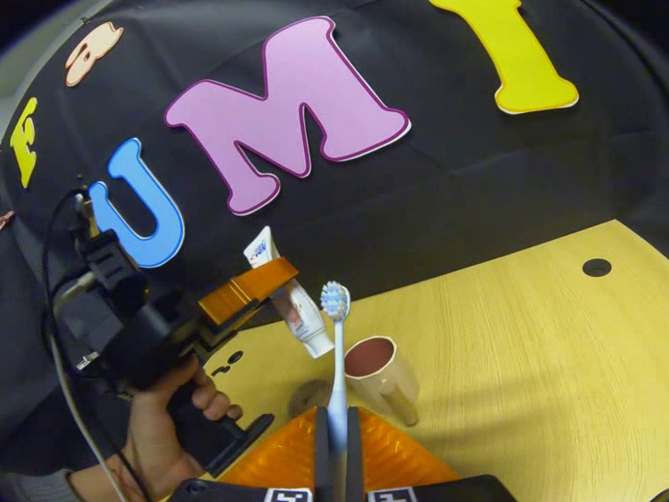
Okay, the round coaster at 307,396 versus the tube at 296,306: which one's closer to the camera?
the tube

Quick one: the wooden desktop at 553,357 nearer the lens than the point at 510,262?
yep

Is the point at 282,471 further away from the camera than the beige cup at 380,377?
nope

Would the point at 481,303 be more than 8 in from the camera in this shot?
yep

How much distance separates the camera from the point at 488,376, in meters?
0.302 m

